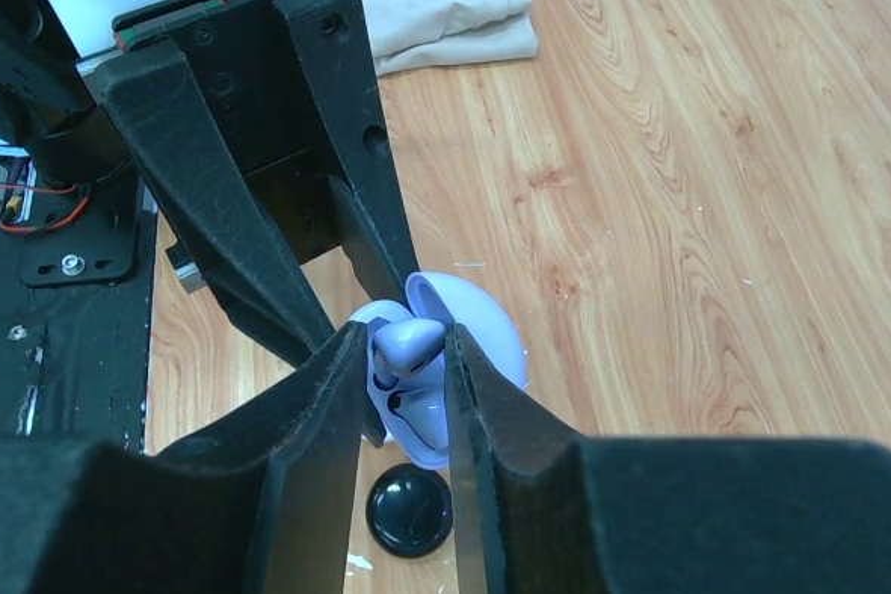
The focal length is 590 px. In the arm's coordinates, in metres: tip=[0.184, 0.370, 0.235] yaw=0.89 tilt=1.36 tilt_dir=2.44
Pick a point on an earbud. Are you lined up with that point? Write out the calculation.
Earbud: pixel (406, 346)
Going straight down, the gripper lands at: (384, 471)
Offset right in the picture: about 0.001 m
Offset up in the picture: about -0.003 m
Picture right, in the arm's axes = (cos(yaw), sin(yaw)) = (cos(0.89), sin(0.89)) = (0.629, 0.777)
Picture up, in the arm's axes = (-sin(yaw), cos(yaw)) = (-0.777, 0.629)
Move = offset right * picture right + offset up * picture up = 0.001 * (0.629, 0.777) + (-0.003) * (-0.777, 0.629) = (0.003, -0.001) m
Target = tip + move = (0.184, 0.370) + (0.003, -0.001) = (0.187, 0.369) m
Distance to move = sqrt(0.003^2 + (-0.001)^2) = 0.003 m
Lined up (within 0.02 m)? 0.003 < 0.02, so yes
